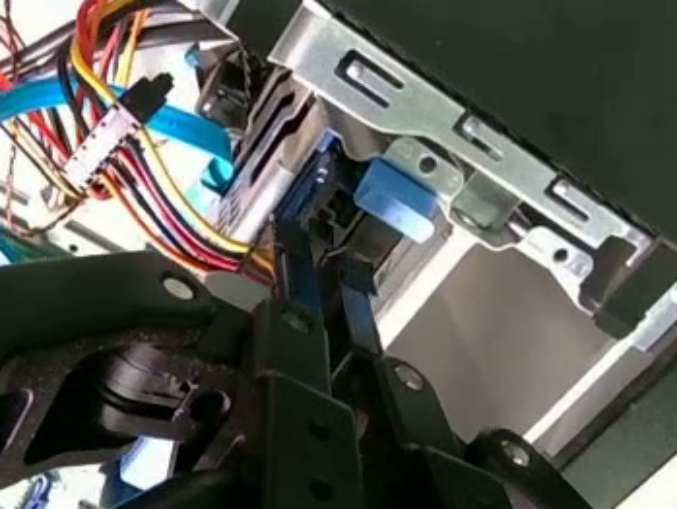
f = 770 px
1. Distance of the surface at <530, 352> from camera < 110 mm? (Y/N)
N
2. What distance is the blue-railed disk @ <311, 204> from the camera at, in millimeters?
168 mm
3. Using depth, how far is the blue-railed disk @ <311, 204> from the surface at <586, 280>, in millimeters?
62 mm
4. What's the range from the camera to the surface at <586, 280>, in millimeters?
173 mm
